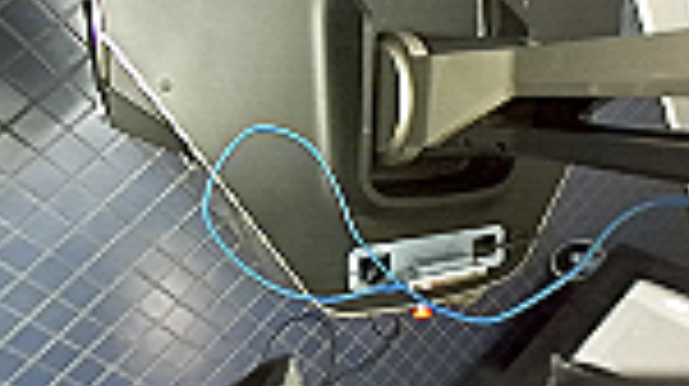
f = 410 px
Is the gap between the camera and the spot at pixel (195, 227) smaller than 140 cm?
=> Yes
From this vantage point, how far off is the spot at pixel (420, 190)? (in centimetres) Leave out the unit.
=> 46.2
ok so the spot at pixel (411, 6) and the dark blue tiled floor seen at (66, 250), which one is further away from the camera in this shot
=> dark blue tiled floor seen at (66, 250)
